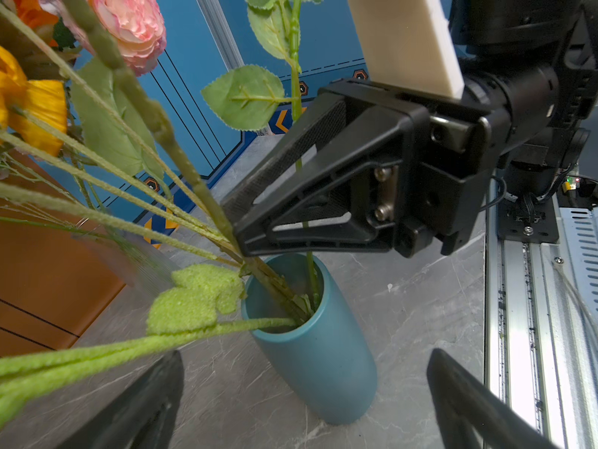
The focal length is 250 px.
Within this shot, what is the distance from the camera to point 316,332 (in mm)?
172

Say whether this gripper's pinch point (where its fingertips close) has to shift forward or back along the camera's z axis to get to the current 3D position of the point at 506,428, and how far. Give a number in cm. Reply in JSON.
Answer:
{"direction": "back", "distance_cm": 3.5}

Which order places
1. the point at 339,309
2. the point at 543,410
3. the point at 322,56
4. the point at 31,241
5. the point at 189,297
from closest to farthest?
the point at 189,297 → the point at 339,309 → the point at 543,410 → the point at 31,241 → the point at 322,56

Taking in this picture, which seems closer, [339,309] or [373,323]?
[339,309]

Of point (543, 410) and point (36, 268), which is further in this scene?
point (36, 268)

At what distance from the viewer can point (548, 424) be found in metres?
0.249

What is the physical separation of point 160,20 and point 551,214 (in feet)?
1.804

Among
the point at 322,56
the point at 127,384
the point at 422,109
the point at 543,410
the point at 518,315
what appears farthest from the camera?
the point at 322,56

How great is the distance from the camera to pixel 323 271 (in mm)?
188

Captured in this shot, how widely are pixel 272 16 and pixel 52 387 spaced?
17.6 centimetres

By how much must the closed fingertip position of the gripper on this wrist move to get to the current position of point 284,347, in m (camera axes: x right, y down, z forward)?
(-0.011, 0.026, 0.072)

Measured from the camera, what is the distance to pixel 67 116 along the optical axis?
0.497 ft

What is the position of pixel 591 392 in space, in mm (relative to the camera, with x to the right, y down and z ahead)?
(298, 159, 251)

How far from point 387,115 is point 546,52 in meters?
0.108

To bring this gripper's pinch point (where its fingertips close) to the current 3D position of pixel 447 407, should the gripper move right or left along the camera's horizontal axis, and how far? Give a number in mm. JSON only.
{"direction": "right", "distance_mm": 48}

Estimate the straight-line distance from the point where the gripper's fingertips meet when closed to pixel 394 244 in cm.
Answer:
7.2

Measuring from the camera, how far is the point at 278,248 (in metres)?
0.118

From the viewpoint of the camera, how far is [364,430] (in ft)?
0.960

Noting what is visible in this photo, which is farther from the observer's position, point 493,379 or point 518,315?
point 518,315

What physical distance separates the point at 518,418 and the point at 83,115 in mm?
239

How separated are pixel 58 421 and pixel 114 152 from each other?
0.523 meters

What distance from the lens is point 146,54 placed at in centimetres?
21.7

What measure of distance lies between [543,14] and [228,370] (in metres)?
0.468

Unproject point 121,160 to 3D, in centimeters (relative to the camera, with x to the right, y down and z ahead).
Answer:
(-12.0, -4.0, 17.3)

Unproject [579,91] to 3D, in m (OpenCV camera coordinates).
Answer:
(0.184, -0.081, 0.158)

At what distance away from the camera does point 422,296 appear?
36.5 cm

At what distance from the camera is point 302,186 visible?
0.338ft
